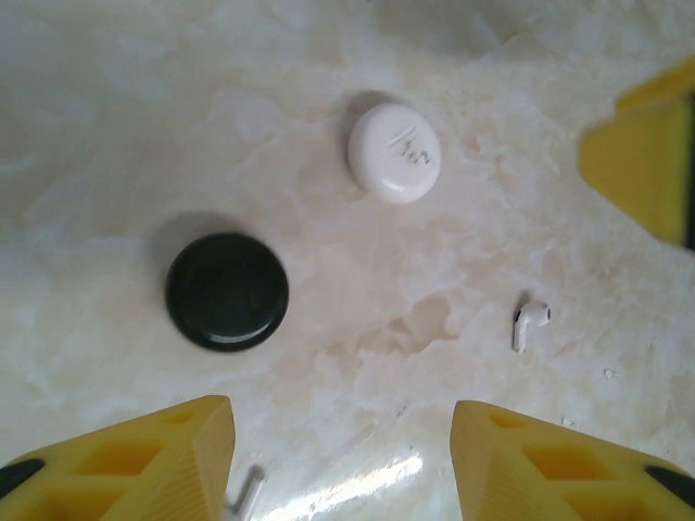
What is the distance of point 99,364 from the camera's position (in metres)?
0.163

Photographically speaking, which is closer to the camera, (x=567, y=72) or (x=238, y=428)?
(x=238, y=428)

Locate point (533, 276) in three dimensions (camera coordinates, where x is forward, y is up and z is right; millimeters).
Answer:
(265, -8, 121)

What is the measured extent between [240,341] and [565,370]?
8.48 inches

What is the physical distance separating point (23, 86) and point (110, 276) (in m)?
0.077

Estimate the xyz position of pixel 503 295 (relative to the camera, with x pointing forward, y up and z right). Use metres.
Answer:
(0.254, -0.019, 0.097)

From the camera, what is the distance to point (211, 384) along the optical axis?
0.180 m

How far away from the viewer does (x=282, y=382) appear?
0.635ft

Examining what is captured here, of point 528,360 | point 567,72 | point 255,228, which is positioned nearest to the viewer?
point 255,228

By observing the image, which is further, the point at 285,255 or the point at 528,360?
the point at 528,360

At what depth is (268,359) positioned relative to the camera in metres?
0.191

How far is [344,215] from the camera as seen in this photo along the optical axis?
0.212 metres

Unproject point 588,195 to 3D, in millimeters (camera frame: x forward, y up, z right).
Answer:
(293, 47, 171)

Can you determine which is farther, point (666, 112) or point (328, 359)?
point (328, 359)

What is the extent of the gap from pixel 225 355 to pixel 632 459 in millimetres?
152

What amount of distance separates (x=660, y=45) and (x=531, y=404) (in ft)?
1.021

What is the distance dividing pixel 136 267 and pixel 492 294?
0.189 m

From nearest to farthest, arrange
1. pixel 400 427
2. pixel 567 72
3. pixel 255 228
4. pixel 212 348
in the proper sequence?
pixel 212 348, pixel 255 228, pixel 400 427, pixel 567 72

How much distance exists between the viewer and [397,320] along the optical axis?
0.727ft

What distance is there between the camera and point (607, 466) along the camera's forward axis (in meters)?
0.063

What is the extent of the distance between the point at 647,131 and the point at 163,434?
122 mm

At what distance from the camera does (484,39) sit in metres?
0.260

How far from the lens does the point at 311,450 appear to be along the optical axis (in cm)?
19.7
